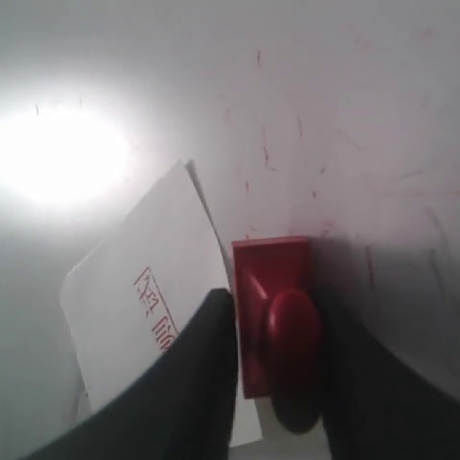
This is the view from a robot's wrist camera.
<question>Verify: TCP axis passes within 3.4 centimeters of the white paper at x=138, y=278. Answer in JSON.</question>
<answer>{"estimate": false}</answer>
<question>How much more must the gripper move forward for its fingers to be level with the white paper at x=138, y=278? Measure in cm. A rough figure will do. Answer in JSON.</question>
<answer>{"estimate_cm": 7}</answer>
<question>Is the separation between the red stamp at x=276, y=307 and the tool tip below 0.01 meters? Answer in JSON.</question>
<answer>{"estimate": false}</answer>
